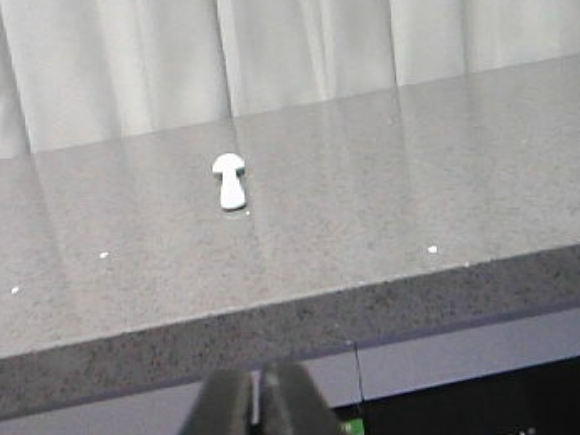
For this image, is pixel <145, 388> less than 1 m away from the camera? Yes.
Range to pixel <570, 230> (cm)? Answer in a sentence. The depth of pixel <570, 230> is 55.7 cm.
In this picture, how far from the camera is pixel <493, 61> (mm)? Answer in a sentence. The distance from the camera to pixel <493, 61> is 1163 mm.
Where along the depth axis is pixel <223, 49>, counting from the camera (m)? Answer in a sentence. Pixel <223, 49> is at a depth of 1.102 m.
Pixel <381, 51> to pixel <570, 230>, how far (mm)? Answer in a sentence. As the crow flies, pixel <381, 51> to pixel <570, 230> is 627 mm.
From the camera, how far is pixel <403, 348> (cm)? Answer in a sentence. Measured from the camera, pixel <403, 348> is 54.7 cm away.
